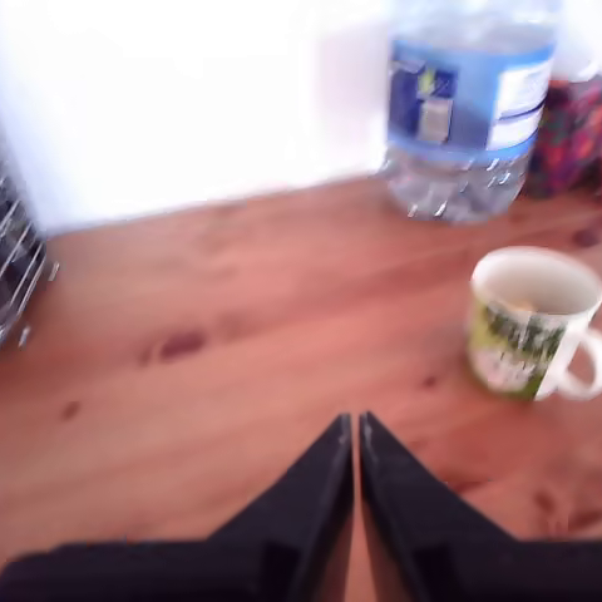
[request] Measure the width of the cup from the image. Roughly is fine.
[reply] 8 cm
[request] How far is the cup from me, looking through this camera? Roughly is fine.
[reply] 42 cm
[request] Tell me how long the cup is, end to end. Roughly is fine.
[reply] 11 cm
